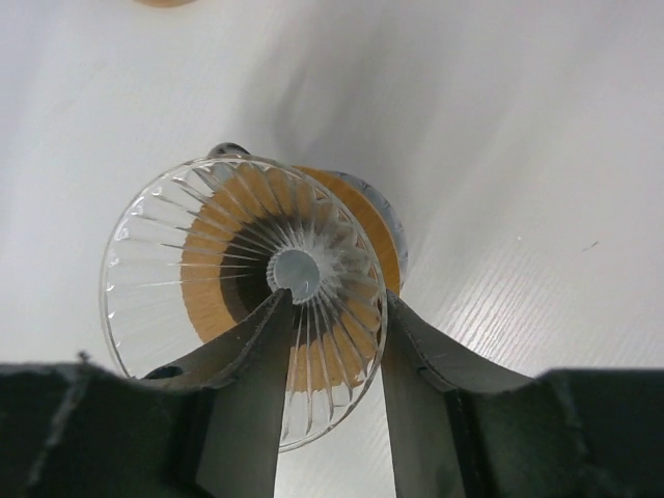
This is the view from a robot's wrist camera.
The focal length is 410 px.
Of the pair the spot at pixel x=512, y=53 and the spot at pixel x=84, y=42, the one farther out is the spot at pixel x=84, y=42.
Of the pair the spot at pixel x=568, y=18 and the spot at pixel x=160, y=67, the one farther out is the spot at pixel x=160, y=67.
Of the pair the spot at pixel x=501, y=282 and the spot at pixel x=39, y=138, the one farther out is the spot at pixel x=39, y=138.
